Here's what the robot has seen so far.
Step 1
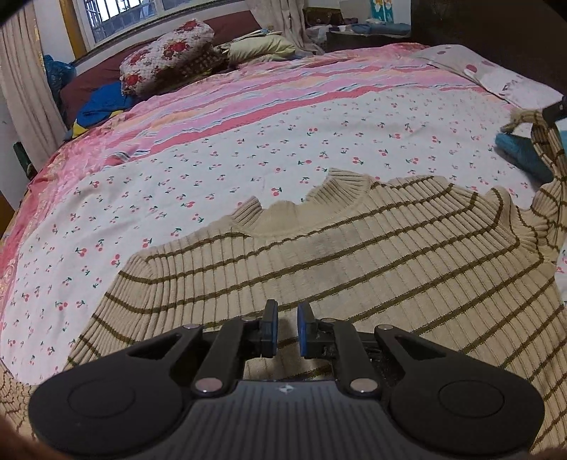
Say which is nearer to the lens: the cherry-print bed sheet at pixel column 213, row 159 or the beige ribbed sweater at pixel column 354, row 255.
beige ribbed sweater
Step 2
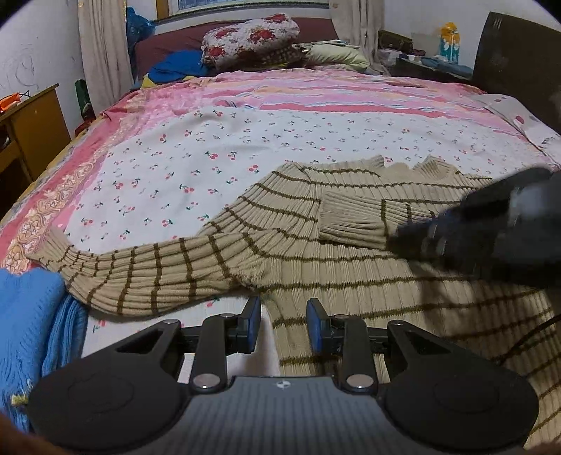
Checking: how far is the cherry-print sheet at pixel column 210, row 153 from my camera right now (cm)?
35
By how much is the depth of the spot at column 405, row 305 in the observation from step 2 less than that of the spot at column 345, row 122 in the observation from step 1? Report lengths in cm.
22
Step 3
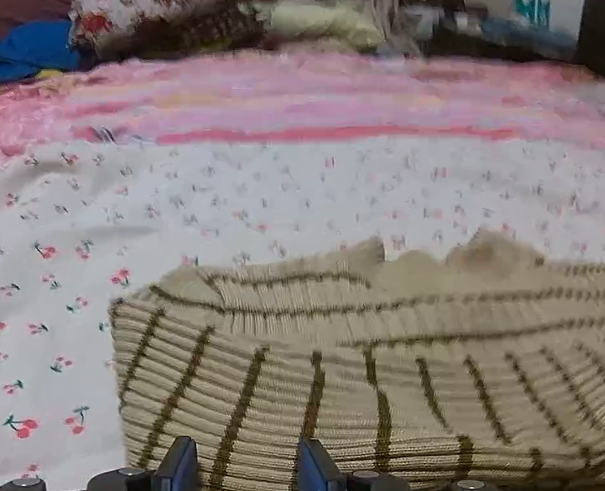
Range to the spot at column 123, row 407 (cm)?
19
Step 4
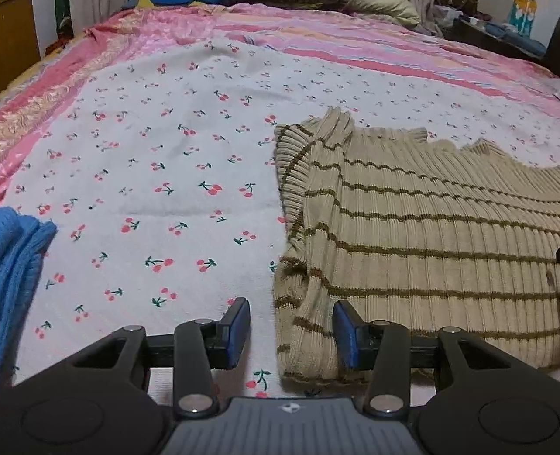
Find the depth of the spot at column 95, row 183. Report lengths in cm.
26
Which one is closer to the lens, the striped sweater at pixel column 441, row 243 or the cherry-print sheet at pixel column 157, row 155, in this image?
striped sweater
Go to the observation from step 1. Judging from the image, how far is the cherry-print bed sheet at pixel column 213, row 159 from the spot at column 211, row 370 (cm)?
37
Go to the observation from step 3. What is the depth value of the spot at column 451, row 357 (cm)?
25
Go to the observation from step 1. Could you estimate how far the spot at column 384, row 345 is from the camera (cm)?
8
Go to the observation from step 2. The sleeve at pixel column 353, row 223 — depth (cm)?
22
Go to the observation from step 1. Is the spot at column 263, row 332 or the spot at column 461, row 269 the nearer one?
spot at column 263, row 332
